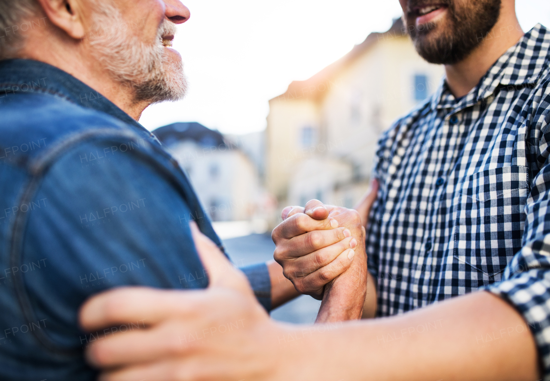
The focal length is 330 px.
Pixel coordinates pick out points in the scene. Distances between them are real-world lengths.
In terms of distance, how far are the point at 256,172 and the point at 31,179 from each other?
37.0 m

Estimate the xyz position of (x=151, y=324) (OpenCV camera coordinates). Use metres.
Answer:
(-0.22, 0.23, 0.58)

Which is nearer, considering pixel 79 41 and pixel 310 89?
pixel 79 41

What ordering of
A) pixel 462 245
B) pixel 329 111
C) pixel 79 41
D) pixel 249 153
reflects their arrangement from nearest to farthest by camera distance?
pixel 79 41, pixel 462 245, pixel 329 111, pixel 249 153

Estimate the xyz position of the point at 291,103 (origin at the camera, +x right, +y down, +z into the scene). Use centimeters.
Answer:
(114, -603, 2284)

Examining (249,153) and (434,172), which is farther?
(249,153)

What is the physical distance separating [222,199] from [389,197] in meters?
34.9

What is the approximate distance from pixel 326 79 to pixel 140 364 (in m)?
19.6

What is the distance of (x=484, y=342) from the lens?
0.77 m

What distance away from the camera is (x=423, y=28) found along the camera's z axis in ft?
6.63

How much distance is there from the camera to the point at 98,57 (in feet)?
4.33

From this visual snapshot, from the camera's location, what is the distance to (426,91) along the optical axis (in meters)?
13.0

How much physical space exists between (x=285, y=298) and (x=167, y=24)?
169 centimetres

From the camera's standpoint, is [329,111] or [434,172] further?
[329,111]

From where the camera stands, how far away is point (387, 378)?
2.39 feet

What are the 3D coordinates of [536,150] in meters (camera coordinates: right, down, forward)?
(1.06, -0.16, 1.34)

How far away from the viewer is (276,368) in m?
0.64

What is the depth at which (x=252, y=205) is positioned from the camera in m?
35.4

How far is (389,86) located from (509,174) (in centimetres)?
1299

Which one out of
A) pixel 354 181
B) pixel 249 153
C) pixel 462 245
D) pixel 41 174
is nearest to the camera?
pixel 41 174

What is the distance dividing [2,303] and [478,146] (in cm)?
197

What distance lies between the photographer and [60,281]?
0.66m

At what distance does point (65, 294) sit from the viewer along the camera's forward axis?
66 cm
